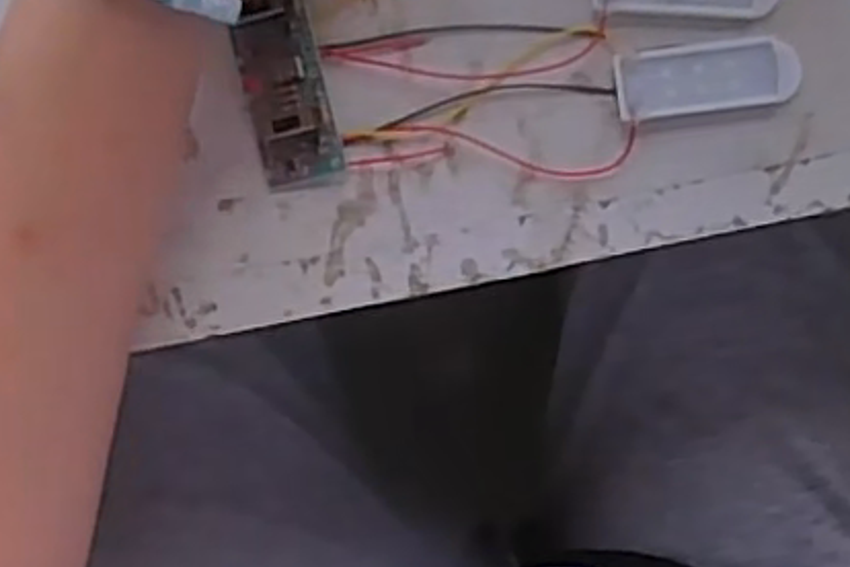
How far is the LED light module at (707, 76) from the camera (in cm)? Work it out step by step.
Edge pixels: (614, 92), (801, 67)
Real size ~ 5.9 cm
Size in the image = sqrt((801 - 614)**2 + (92 - 67)**2) = 189 px
Focal length ~ 1170 px
Depth = focal length * real size / size in the image = 1170 * 5.9 / 189 = 36.5 cm
